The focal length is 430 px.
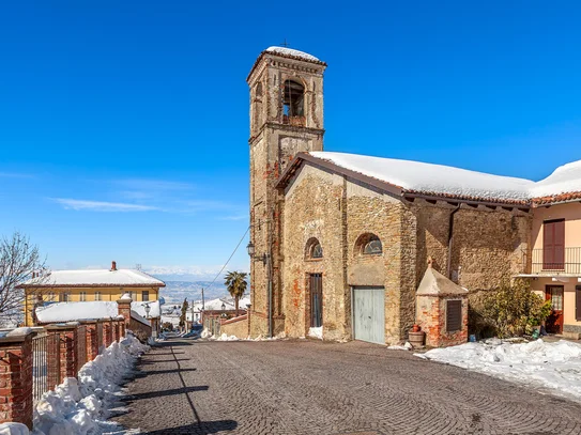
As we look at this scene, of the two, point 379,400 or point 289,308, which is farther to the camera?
point 289,308

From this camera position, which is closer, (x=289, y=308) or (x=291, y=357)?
(x=291, y=357)

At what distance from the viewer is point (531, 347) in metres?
12.8

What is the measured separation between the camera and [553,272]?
16.5 meters

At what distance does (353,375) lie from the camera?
1015 centimetres

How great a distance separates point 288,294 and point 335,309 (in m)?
4.87

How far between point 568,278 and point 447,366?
25.8 feet

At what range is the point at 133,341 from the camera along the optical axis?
15568mm

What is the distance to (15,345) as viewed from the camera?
493cm

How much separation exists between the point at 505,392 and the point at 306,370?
453 centimetres

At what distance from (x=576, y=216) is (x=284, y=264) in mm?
13500

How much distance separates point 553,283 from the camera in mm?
16747

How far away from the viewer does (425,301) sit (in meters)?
14.6

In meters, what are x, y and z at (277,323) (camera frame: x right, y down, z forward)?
(-0.69, 5.66, 22.84)

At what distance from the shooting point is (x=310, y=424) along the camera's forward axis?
6632 mm

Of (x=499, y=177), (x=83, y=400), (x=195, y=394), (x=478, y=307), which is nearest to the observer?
(x=83, y=400)

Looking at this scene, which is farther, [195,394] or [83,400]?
[195,394]

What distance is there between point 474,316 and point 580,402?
27.3ft

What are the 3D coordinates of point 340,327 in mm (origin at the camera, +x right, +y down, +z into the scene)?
(2080, 4557, 17707)

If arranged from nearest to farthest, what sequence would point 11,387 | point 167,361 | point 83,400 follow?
1. point 11,387
2. point 83,400
3. point 167,361

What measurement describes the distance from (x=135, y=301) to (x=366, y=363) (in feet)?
135

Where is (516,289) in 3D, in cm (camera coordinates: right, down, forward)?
(840, 267, 1599)

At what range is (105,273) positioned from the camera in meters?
51.7
